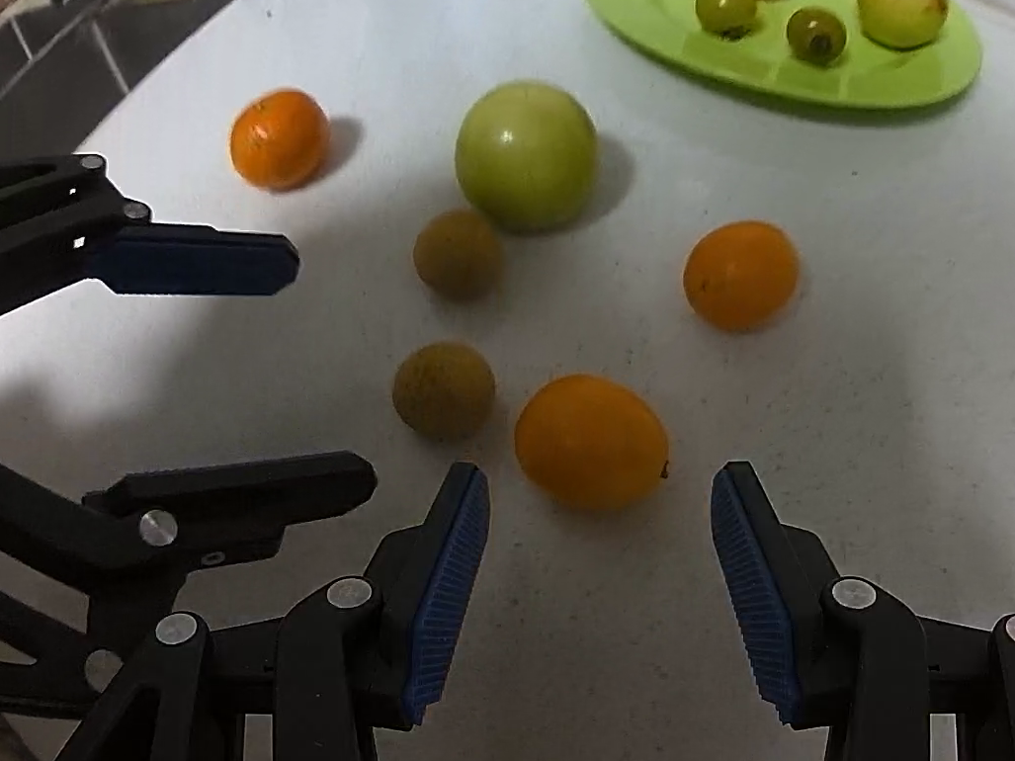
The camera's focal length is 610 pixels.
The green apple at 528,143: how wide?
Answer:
4.5cm
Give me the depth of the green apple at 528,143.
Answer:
17.8cm
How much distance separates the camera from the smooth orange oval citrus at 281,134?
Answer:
20.1cm
